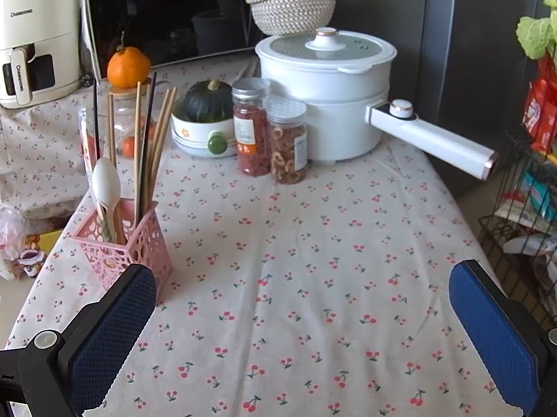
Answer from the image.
Q: Which is nearest the camera out of the squash and the long handle? Answer in a sentence.
A: Comparing the squash with the long handle, the nearer to the camera is the long handle.
Q: The long handle: how wide? A rough figure will do. Answer in a sentence.
A: The long handle has a width of 4 centimeters.
Q: How far away from the viewer does the white pot sit? A rough figure will do. Answer in a sentence.
A: The camera sees the white pot at a depth of 50 centimeters.
Q: How far from the white pot @ x=327, y=92 is the squash @ x=207, y=101? A rough figure will do. Answer in a sentence.
A: The white pot lies at a distance from the squash of about 21 centimeters.
